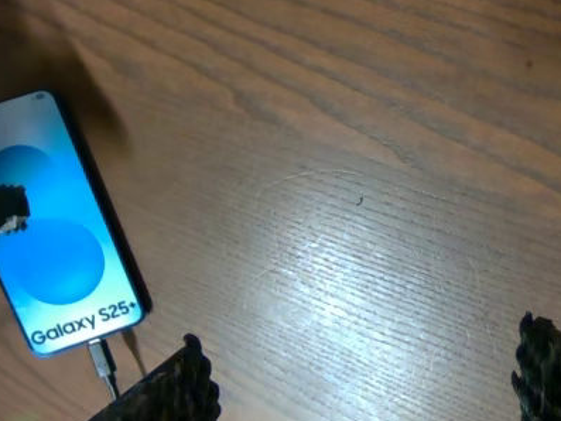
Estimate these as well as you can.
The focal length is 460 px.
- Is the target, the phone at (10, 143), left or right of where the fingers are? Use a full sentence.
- Compared with the jaws, the phone at (10, 143) is off to the left.
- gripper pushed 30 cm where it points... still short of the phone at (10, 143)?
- no
